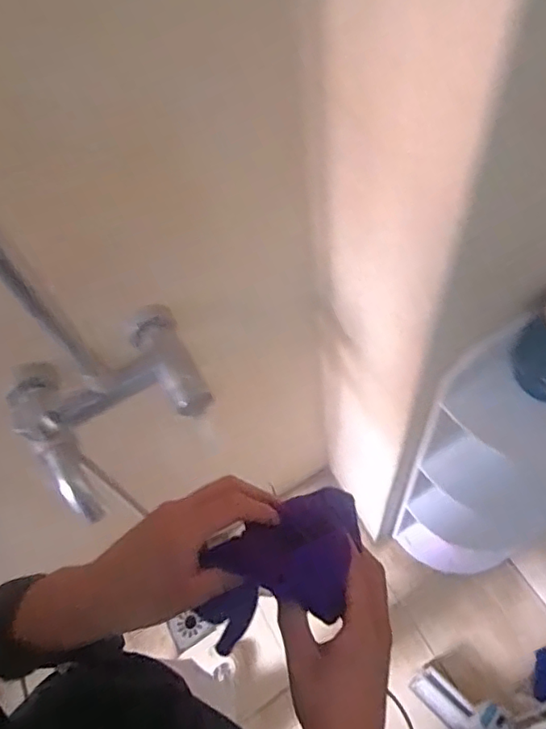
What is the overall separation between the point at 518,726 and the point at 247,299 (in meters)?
0.920

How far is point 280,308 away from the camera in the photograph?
0.802 m

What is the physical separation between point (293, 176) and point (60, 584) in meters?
0.490

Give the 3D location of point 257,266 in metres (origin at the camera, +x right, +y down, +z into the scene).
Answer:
(-0.019, -0.141, 0.753)

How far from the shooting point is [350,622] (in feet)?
1.222

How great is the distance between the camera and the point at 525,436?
802 mm

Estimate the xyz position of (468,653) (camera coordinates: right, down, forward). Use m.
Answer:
(0.448, 0.653, 1.213)

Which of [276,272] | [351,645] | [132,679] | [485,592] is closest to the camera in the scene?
[351,645]

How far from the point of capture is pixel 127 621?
0.375 metres

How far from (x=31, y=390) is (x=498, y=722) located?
1.054 metres

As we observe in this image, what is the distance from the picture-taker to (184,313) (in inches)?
30.61

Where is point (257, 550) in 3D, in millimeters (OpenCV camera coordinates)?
(-9, 129, 388)

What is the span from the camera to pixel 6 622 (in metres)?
0.387

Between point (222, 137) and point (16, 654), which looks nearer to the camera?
point (16, 654)

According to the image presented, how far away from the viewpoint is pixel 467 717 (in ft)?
3.630

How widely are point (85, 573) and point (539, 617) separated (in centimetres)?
117.0

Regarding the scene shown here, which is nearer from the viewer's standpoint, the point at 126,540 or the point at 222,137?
the point at 126,540

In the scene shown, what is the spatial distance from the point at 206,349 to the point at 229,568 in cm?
47.4

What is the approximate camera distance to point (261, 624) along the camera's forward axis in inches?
52.64

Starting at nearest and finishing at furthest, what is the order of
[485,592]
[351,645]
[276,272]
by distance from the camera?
[351,645] < [276,272] < [485,592]

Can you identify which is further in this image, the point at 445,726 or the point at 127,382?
the point at 445,726

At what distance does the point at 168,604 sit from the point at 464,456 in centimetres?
61.6

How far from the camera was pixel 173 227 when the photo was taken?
677 mm
